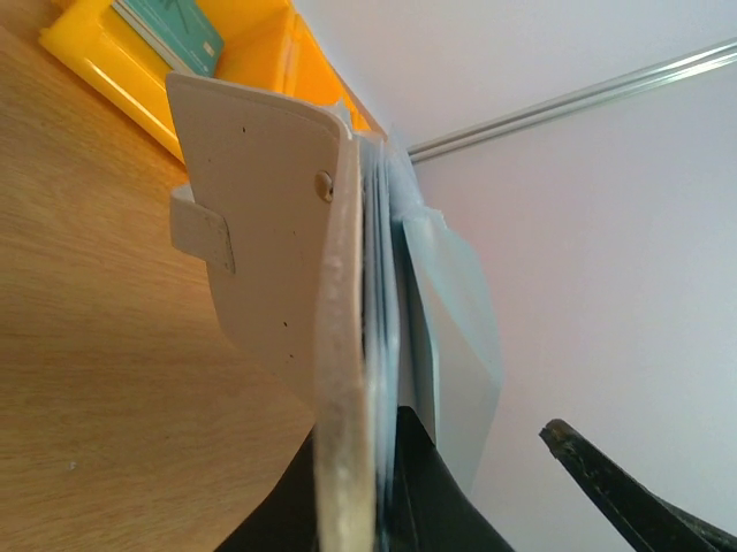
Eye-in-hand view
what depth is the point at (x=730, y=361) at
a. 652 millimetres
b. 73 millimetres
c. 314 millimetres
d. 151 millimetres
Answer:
a. 652 millimetres
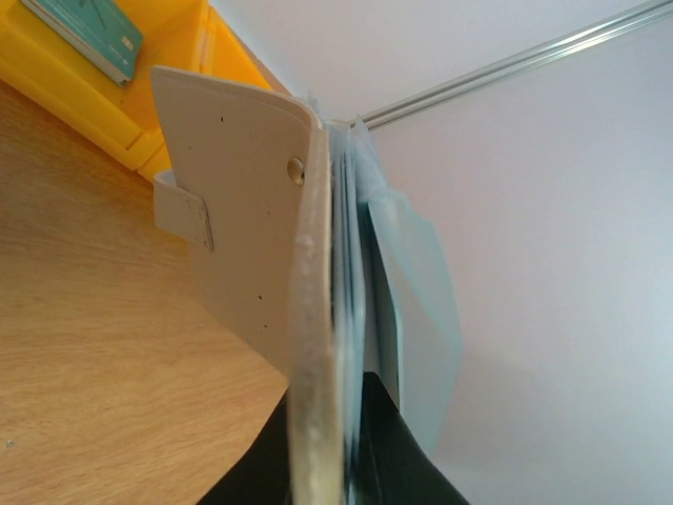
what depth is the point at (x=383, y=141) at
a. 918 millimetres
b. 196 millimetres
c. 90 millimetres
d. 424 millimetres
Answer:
a. 918 millimetres
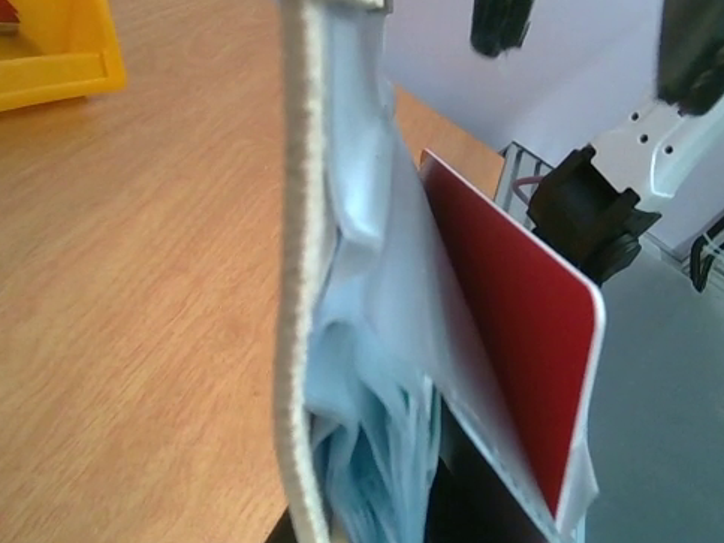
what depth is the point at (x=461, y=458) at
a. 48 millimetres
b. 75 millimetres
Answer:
b. 75 millimetres
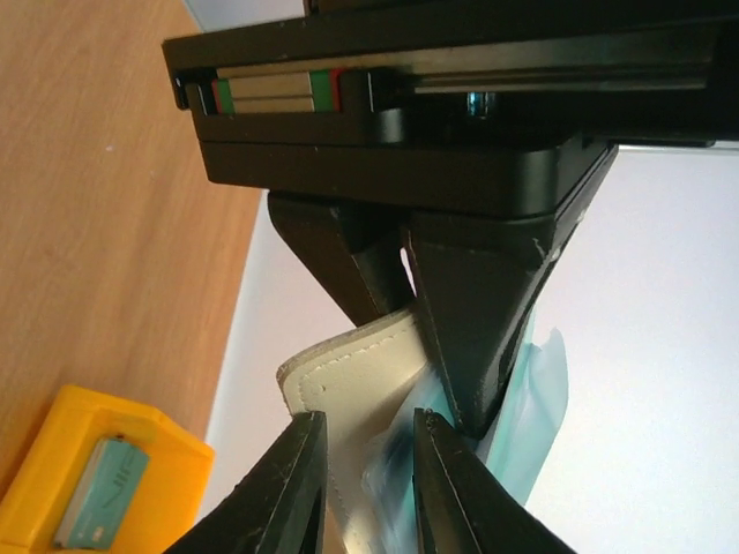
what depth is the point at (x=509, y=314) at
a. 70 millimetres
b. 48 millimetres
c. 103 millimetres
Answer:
a. 70 millimetres
